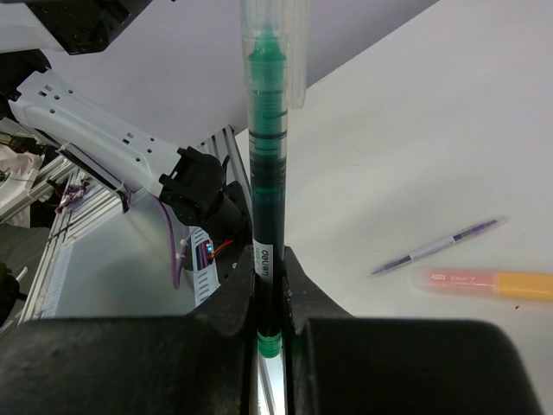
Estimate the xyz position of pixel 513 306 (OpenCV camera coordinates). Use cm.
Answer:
(21.3, 8.7, 29.8)

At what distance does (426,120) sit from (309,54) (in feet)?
1.079

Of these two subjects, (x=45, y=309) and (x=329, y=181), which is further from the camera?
(x=45, y=309)

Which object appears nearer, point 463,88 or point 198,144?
point 463,88

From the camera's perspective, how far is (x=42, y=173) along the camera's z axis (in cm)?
121.0

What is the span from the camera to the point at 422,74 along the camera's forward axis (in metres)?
0.538

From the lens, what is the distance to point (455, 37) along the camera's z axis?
549mm

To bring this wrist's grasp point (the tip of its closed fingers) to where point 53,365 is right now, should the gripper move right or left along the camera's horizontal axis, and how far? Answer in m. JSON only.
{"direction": "left", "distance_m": 0.019}

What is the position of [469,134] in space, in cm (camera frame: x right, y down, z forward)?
(24.8, -9.4, 42.7)

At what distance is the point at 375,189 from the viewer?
0.450 metres

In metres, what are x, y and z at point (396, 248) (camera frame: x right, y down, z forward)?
(0.139, 0.046, 0.386)

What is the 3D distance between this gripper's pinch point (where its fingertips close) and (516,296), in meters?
0.263

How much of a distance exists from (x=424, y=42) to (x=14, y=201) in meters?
1.309

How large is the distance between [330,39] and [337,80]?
10.9cm

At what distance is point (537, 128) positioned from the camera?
385 millimetres

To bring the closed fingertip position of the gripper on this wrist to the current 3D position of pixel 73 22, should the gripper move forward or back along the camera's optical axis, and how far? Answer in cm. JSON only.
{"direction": "forward", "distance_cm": 8.7}

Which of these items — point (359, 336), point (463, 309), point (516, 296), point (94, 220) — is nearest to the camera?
point (359, 336)

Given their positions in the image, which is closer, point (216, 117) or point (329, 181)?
point (329, 181)

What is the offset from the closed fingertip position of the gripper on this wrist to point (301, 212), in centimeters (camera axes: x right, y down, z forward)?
(4.0, -1.5, 34.7)

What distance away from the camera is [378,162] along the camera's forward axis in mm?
477

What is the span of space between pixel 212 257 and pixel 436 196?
322mm

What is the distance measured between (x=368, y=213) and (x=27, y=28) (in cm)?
38.7

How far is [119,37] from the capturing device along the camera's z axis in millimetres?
597

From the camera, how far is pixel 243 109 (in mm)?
746

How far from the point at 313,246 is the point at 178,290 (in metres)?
0.232

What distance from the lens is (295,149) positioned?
0.590 m

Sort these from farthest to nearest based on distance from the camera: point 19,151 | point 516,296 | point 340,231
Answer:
point 19,151
point 340,231
point 516,296
